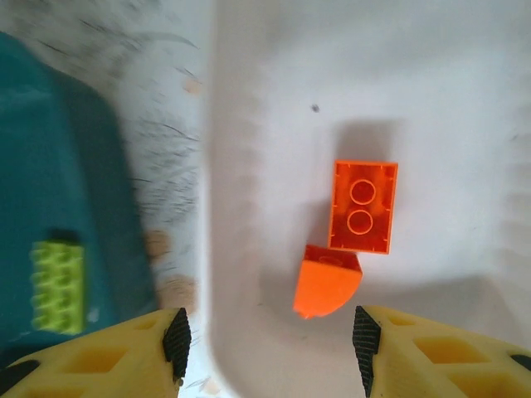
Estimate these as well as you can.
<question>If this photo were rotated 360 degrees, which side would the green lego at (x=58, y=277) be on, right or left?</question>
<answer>left</answer>
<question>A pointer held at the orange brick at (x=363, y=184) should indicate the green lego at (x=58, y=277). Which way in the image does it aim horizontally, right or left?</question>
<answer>left</answer>
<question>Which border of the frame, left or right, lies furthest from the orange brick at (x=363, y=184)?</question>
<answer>left</answer>
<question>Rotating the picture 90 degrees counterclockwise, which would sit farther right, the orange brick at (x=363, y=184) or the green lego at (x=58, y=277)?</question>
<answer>the green lego</answer>
